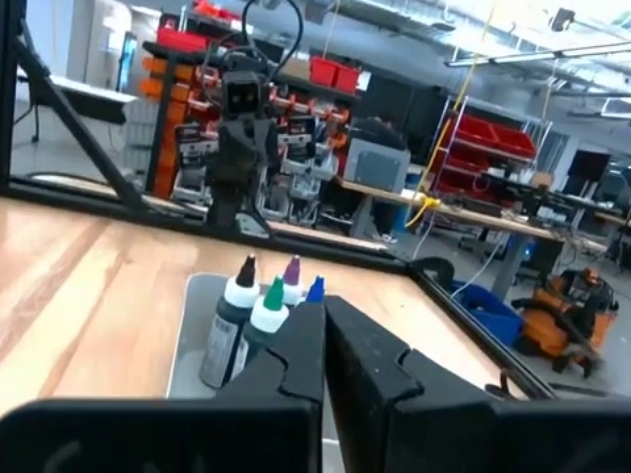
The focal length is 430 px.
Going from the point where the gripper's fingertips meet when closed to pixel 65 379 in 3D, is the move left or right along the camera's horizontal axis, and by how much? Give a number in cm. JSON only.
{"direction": "left", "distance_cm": 19.8}

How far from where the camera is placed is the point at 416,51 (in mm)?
4717

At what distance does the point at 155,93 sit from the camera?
8.005ft

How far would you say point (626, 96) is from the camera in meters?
4.89

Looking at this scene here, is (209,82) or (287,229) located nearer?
(287,229)

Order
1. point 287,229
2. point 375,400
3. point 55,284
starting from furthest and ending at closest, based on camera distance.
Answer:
point 287,229, point 55,284, point 375,400

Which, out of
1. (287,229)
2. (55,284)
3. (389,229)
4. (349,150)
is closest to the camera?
(55,284)

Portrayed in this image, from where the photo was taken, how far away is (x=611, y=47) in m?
4.51

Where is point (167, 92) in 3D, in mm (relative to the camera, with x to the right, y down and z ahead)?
(-841, -818, 2348)

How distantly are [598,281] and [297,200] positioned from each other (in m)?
1.80

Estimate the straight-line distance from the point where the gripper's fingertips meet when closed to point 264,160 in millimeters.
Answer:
412

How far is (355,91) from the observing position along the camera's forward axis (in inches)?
89.91

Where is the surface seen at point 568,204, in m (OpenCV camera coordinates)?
(2.044, -0.262, 3.611)

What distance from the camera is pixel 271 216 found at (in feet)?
7.29

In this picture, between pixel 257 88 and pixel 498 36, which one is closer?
pixel 257 88

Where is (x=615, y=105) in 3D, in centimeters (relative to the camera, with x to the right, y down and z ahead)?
(334.2, -146.3, 501.3)

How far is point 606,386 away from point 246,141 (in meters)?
2.84

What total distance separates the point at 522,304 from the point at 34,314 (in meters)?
2.93

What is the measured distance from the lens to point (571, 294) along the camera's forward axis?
261.8cm

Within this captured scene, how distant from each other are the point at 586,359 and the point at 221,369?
2.84 metres

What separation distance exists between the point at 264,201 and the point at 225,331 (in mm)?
1989

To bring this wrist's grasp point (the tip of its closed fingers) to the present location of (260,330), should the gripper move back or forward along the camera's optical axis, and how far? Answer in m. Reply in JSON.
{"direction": "forward", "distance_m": 0.187}

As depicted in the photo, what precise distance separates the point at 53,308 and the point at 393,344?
422 mm

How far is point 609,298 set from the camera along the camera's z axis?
8.400 ft

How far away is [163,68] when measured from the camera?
2.38m

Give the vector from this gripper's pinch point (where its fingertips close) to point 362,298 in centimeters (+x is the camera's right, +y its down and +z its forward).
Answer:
(6.8, 7.5, 54.1)

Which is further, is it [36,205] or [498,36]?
[498,36]
